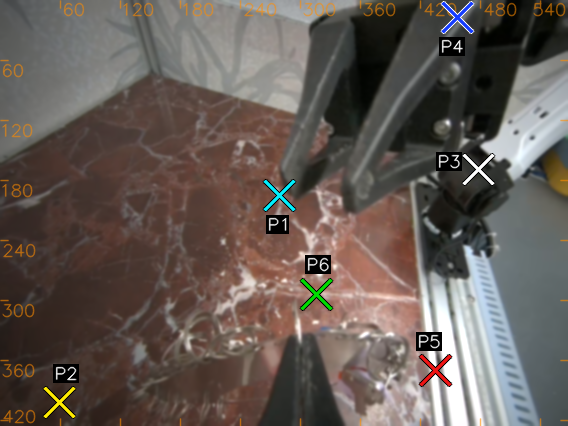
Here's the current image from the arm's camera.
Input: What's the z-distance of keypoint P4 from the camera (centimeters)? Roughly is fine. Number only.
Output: 8
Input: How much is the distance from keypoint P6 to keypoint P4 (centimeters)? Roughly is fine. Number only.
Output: 31
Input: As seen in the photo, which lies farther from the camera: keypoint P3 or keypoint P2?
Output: keypoint P3
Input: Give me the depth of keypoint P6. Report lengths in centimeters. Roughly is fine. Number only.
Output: 34
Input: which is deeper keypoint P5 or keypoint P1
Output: keypoint P1
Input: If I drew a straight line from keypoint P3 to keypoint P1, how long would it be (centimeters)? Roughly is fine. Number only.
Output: 31
